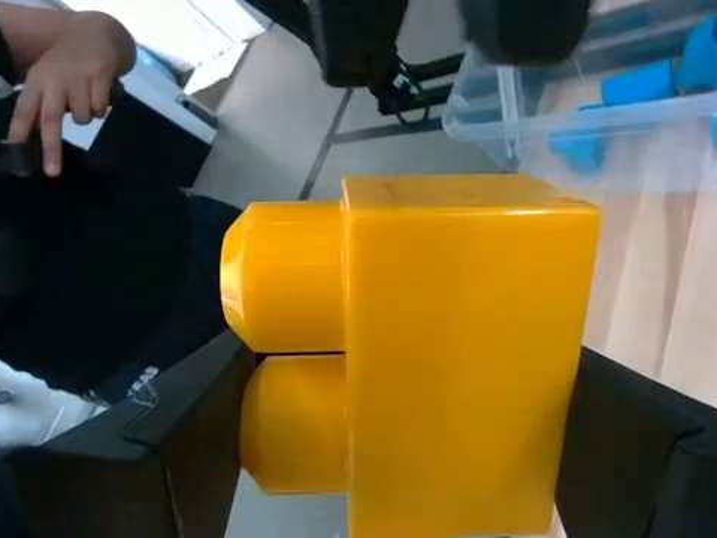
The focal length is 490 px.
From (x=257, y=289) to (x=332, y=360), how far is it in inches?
0.85

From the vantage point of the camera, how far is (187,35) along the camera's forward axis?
12.940 ft

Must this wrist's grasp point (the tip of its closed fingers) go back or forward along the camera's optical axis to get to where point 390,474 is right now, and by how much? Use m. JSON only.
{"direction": "back", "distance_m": 0.020}

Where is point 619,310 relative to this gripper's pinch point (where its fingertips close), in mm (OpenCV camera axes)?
(229, 20, 337)

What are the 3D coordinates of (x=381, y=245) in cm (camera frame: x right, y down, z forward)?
(0.3, -0.4, 7.5)

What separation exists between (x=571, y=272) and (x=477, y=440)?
3.4 centimetres

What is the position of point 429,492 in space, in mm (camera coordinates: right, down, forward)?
(13, 41, 91)

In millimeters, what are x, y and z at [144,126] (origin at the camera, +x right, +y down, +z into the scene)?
(-1489, -990, 3332)

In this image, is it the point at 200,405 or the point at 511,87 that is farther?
the point at 511,87

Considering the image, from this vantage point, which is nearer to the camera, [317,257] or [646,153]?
[317,257]

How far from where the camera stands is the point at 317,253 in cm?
8.3

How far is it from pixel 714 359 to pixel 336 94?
2.638 m

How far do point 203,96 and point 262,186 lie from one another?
1.908 meters

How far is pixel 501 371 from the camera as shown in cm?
8.2

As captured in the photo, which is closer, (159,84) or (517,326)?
(517,326)

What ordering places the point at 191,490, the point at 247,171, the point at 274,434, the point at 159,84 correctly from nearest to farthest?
1. the point at 191,490
2. the point at 274,434
3. the point at 247,171
4. the point at 159,84

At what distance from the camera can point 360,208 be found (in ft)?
0.245

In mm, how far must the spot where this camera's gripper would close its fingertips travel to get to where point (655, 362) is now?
390

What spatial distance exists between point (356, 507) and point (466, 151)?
75.47 inches

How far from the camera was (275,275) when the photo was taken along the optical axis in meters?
0.082

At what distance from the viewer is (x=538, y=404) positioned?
8.4 centimetres

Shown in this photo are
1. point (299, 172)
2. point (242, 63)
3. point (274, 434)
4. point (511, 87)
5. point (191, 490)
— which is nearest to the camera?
point (191, 490)

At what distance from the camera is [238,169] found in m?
3.180

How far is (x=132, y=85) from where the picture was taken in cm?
330.9

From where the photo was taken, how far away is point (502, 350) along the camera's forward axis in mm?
81

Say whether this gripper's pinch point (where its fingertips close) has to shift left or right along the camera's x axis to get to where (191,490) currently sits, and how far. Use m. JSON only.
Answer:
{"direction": "left", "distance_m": 0.032}
